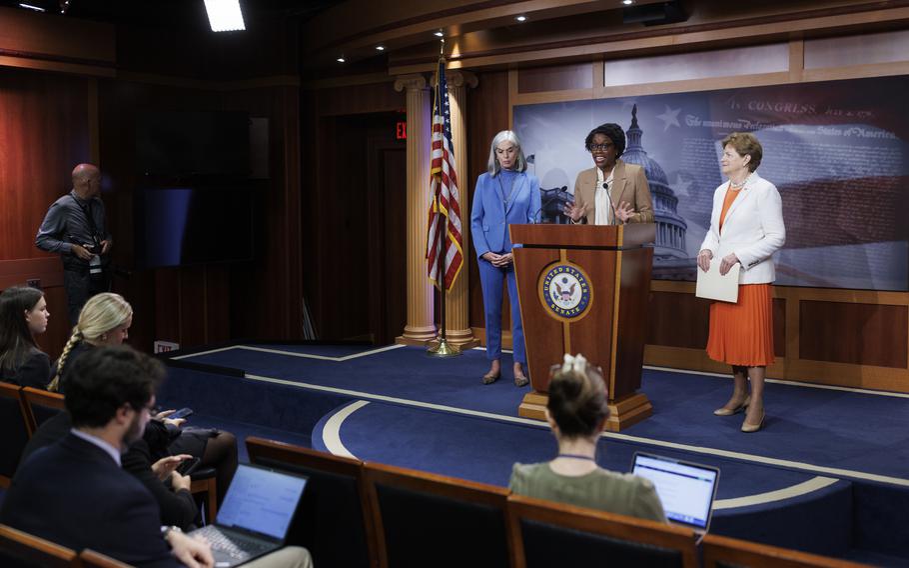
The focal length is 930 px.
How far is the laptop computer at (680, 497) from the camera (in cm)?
249.2
